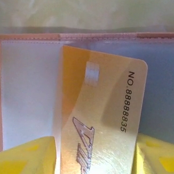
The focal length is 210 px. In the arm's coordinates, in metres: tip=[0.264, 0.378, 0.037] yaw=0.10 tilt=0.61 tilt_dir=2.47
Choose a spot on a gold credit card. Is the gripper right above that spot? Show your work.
Gold credit card: pixel (99, 116)
Going straight down, the gripper lands at: (91, 144)
Error right in the image ≈ 0.004 m
Error up in the image ≈ 0.014 m
Image right, in the arm's axes = (cos(yaw), sin(yaw)) = (cos(0.10), sin(0.10)) = (0.995, 0.100)
Image up, in the arm's axes = (-sin(yaw), cos(yaw)) = (-0.100, 0.995)
Move = error right × image right + error up × image up = 0.004 × (0.995, 0.100) + 0.014 × (-0.100, 0.995) = (0.003, 0.014) m
Goal = tip + move = (0.264, 0.378) + (0.003, 0.014) = (0.267, 0.392) m
Distance to move = √(0.003² + 0.014²) = 0.014 m
Lined up (within 0.02 m)? 0.014 < 0.02, so yes
